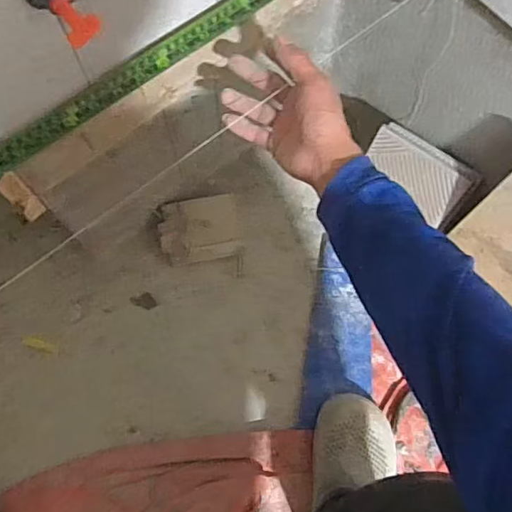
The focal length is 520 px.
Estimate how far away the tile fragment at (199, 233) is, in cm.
79.4
